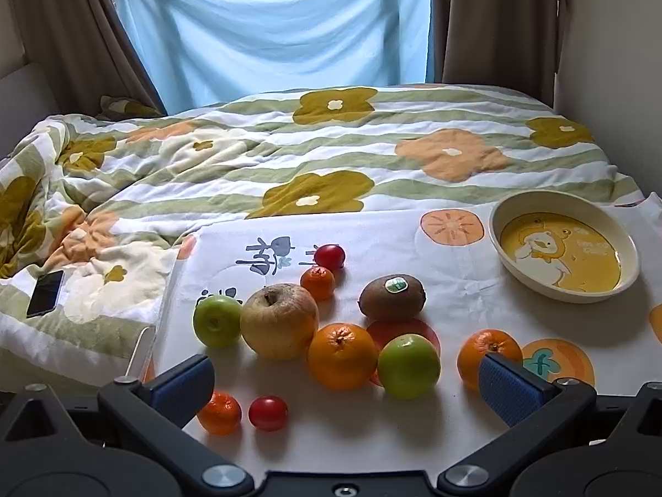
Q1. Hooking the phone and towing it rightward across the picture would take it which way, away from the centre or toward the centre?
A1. toward the centre

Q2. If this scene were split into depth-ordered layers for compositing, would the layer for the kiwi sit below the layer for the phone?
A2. no

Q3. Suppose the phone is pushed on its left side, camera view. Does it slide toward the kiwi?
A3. yes

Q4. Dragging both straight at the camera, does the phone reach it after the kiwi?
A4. yes

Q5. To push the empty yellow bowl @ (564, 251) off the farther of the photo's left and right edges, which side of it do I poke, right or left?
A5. right

